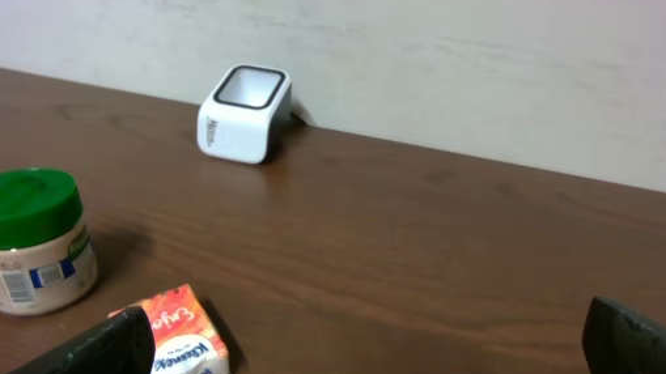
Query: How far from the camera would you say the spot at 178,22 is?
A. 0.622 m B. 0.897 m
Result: A.
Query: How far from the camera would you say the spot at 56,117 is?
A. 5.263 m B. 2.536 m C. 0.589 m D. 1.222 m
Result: C.
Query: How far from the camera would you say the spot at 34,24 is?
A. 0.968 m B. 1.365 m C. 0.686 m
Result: C.
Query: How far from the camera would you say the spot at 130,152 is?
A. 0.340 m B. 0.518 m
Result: B.
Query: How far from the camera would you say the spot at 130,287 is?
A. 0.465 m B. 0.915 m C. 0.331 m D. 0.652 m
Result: C.
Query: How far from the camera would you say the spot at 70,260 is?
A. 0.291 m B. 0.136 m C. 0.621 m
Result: A.
